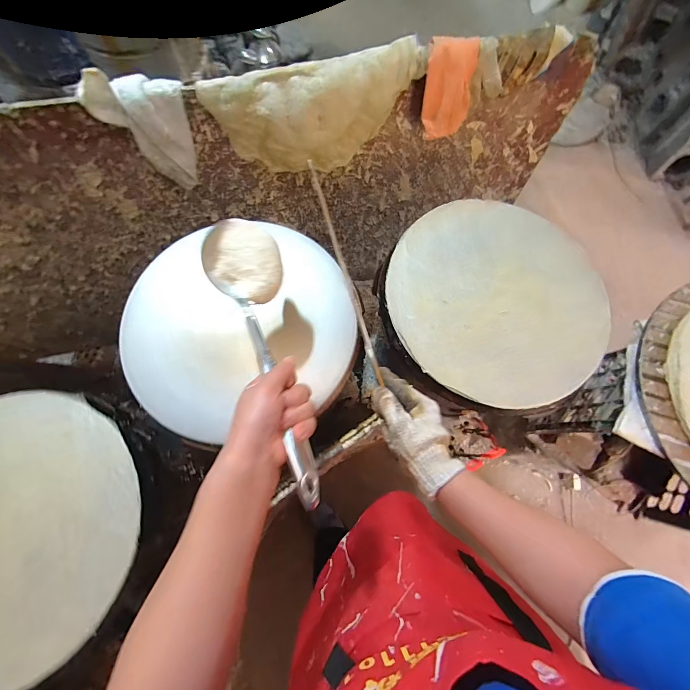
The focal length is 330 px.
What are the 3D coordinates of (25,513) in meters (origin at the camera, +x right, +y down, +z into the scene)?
(-0.456, 0.240, 0.474)

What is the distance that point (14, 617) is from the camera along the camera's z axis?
0.453 m

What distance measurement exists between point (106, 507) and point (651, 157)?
272.0cm

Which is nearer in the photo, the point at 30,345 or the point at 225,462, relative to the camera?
the point at 225,462

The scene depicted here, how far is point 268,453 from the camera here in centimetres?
29.3

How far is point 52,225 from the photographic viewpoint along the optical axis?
2.391 ft

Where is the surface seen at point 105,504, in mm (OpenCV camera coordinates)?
(-345, 230, 480)

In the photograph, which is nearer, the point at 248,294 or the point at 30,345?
the point at 248,294

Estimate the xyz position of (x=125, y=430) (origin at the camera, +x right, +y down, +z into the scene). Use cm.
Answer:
(-34.8, 13.5, 52.7)

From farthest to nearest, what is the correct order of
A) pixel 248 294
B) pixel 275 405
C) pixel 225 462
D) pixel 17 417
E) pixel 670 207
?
pixel 670 207 → pixel 17 417 → pixel 248 294 → pixel 275 405 → pixel 225 462

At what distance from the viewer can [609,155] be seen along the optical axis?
196.6cm

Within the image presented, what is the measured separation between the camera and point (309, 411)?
33.1cm

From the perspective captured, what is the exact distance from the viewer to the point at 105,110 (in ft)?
1.710

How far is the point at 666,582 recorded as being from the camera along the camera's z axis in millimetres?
283

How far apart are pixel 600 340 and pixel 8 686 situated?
0.983 meters

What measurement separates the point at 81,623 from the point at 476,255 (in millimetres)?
810

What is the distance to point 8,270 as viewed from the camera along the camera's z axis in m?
0.820

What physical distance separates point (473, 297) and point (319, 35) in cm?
231.9

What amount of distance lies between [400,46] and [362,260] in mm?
579

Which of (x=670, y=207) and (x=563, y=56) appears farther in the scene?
(x=670, y=207)

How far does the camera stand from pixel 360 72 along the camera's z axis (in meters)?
0.540

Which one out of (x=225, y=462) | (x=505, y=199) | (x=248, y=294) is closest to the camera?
(x=225, y=462)

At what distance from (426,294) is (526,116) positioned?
492mm
